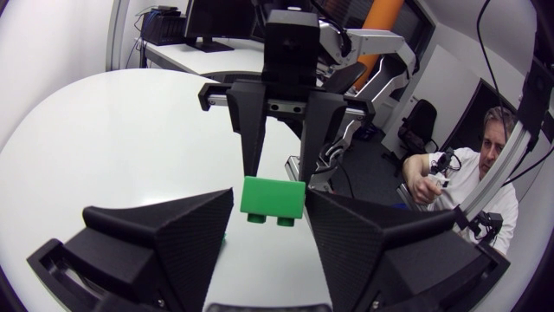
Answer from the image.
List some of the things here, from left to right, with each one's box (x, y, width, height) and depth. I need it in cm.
white desk: [145, 38, 119, 38], 132.9 cm
black computer monitor: [184, 0, 71, 52], 96.1 cm
black office chair: [322, 62, 44, 32], 102.9 cm
orange pillar: [355, 0, 49, 90], 160.3 cm
black office chair: [382, 100, 57, 77], 211.6 cm

